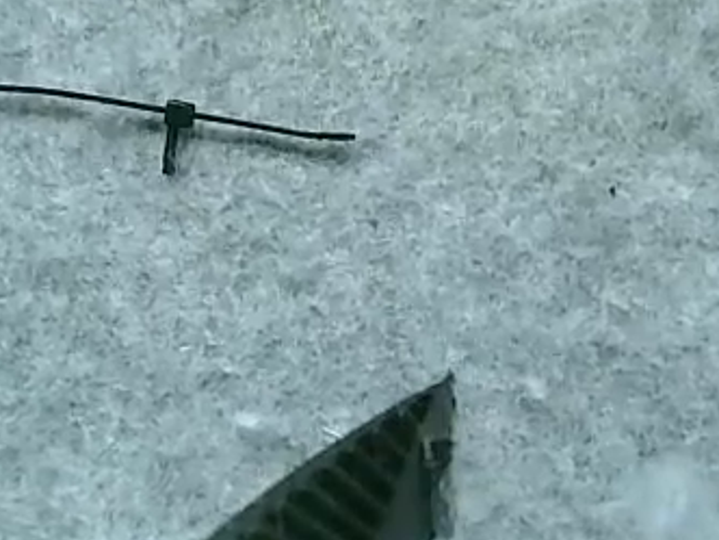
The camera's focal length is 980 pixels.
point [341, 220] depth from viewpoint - 18 cm
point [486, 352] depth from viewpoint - 17 cm
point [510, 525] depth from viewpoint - 17 cm
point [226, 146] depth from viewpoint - 19 cm
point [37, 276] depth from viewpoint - 20 cm
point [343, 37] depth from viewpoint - 19 cm
